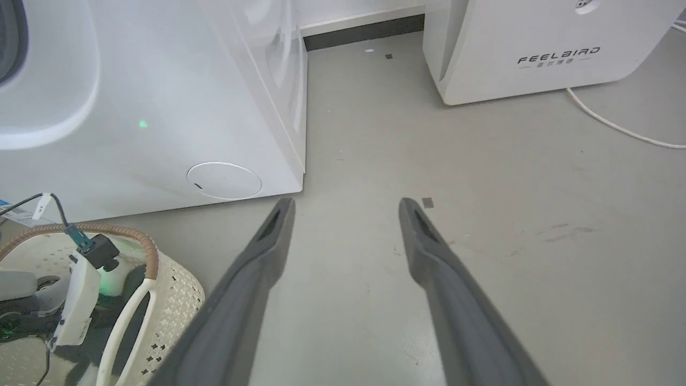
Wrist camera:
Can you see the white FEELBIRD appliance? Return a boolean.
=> True
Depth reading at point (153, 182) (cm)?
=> Approximately 42.5 centimetres.
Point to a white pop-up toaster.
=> Can't see any white pop-up toaster.
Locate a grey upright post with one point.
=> Not in view.
